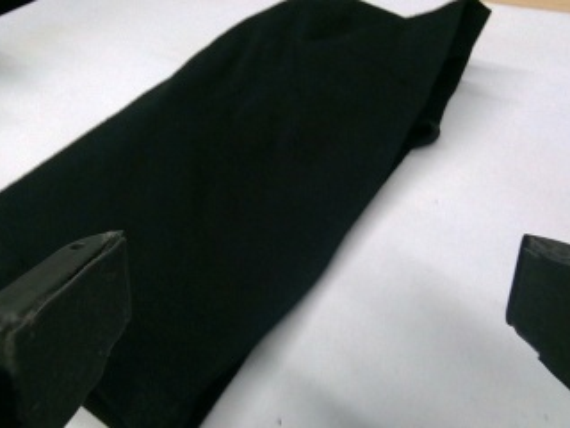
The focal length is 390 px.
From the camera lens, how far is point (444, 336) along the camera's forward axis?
0.520ft

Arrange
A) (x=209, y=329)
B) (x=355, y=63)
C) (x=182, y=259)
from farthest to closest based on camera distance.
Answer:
1. (x=355, y=63)
2. (x=182, y=259)
3. (x=209, y=329)

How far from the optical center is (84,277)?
2.71 inches

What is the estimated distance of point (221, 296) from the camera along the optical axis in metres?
0.181

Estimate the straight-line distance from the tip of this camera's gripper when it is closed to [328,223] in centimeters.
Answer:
8.9

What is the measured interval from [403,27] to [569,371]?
0.222 m

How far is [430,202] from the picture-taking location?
0.205 meters

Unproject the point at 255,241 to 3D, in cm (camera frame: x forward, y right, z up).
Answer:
(19.9, -1.5, -1.4)

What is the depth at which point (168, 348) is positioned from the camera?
0.169 metres

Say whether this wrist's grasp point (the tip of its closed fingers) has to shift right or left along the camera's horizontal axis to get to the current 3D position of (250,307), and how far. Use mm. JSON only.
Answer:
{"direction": "left", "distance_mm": 23}

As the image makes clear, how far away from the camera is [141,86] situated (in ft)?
1.081

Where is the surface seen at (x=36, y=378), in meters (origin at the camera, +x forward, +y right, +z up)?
(0.056, -0.037, -0.024)

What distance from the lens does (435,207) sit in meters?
0.202

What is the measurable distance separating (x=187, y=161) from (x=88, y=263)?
6.14 inches

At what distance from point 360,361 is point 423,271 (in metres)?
0.052

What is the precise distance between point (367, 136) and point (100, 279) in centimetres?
17.4

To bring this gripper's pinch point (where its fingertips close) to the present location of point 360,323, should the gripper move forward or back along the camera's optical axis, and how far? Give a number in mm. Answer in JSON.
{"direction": "forward", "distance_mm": 55}

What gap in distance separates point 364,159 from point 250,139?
0.220 feet

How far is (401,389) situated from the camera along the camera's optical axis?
147 millimetres

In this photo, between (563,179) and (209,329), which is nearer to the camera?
(209,329)

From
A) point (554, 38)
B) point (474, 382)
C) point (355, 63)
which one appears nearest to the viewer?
point (474, 382)

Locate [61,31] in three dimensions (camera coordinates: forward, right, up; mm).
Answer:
(439, -258, 211)

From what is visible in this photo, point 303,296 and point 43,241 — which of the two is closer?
point 303,296

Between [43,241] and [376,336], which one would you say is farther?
[43,241]

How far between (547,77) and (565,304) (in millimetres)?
250

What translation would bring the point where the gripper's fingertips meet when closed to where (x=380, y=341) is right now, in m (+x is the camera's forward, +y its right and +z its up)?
(0.048, 0.032, -0.046)

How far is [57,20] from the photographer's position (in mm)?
464
